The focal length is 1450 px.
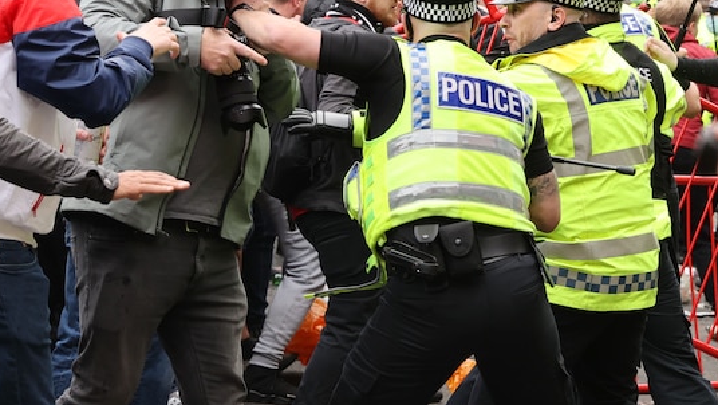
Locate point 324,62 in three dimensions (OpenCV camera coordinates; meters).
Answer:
(-0.10, -0.40, 4.11)

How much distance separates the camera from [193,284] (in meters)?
4.41

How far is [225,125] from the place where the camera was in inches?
172

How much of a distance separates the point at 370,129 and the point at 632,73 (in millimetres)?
1364

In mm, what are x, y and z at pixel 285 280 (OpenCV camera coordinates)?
(-360, 387, 7143)

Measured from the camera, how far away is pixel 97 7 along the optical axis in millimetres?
4278

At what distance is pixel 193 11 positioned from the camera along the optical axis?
14.0 ft

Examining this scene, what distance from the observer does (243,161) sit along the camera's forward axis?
14.7ft

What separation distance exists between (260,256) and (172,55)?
13.2 ft

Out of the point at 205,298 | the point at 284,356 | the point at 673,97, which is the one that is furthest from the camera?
the point at 284,356

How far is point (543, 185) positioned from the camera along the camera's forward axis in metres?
4.55

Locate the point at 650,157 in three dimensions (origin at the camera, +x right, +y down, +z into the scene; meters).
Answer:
(1.06, -0.16, 5.31)

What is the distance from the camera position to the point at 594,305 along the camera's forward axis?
503 cm

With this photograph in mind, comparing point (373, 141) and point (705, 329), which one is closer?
point (373, 141)

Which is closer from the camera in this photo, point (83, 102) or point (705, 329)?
point (83, 102)

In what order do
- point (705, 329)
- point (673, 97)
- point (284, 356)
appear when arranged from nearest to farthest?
point (673, 97), point (284, 356), point (705, 329)

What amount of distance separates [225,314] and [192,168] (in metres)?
0.48

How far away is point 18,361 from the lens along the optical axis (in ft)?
13.4

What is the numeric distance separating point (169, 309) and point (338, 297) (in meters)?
1.65

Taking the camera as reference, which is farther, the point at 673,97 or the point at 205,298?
the point at 673,97

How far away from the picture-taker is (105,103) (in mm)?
3870

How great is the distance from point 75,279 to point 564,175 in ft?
5.66

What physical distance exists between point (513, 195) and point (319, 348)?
197cm
